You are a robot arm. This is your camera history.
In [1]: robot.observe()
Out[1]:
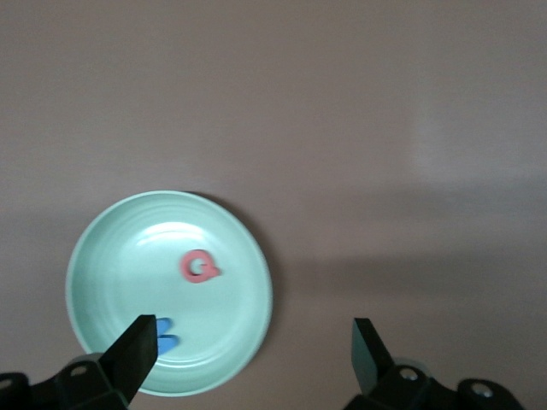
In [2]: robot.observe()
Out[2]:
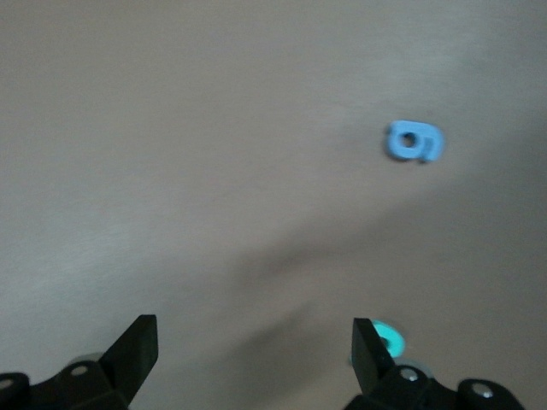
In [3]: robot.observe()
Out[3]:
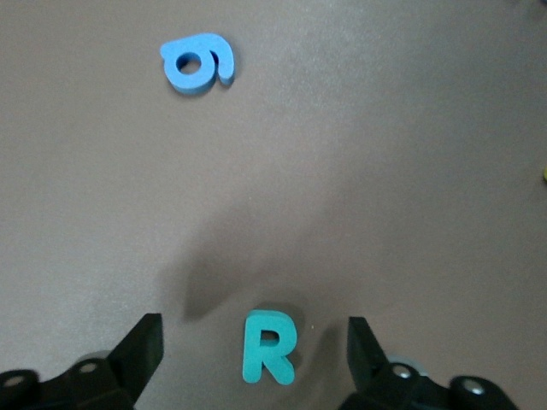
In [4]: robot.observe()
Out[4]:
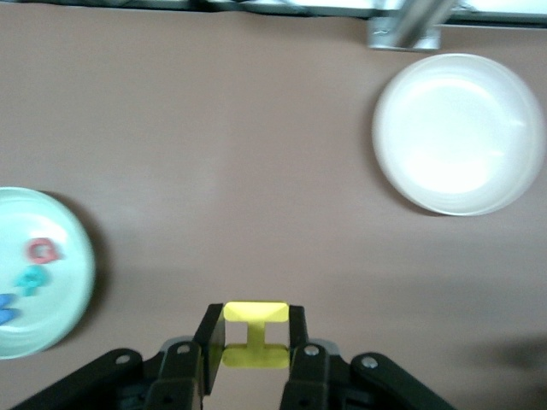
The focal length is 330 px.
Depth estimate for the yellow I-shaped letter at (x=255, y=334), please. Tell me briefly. 14.8 centimetres from the camera.
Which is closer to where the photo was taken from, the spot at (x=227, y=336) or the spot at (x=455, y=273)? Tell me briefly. Closer: the spot at (x=227, y=336)
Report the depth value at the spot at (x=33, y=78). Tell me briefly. About 42.1 centimetres.
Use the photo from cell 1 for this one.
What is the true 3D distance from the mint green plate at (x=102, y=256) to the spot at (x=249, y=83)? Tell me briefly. 23.0 centimetres
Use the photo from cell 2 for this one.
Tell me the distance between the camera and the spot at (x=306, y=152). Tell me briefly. Looks like 22.2 centimetres.
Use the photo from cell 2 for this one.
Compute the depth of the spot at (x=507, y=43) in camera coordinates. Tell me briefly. 21.6 centimetres from the camera.
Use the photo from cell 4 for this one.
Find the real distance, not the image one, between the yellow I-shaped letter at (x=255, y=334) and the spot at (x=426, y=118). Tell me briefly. 37.6 centimetres or so.
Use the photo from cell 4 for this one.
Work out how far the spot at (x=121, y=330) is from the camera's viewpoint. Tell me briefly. Close to 40.4 centimetres.
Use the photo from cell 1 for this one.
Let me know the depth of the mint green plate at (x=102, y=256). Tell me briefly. Depth: 33.5 centimetres.
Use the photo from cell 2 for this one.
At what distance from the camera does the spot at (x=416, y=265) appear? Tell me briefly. 22.5 centimetres from the camera.
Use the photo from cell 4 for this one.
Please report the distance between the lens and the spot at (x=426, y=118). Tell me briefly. Estimated at 41.7 centimetres.
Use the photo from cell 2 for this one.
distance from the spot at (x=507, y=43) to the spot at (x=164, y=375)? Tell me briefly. 32.3 centimetres or so.
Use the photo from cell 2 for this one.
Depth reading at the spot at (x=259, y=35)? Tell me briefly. Approximately 21.8 centimetres.
